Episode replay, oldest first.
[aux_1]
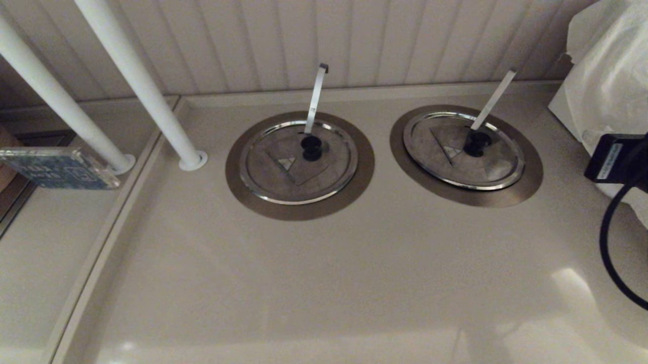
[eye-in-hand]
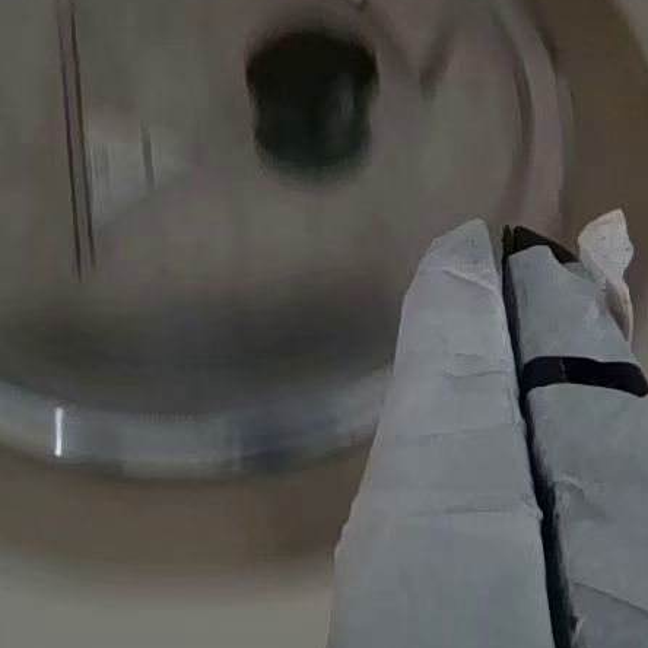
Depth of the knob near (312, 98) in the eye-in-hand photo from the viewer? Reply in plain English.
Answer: Depth: 299 millimeters.
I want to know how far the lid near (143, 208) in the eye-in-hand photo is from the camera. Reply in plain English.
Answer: It's 306 millimeters away.
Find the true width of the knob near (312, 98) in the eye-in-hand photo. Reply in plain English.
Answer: Probably around 39 millimeters.
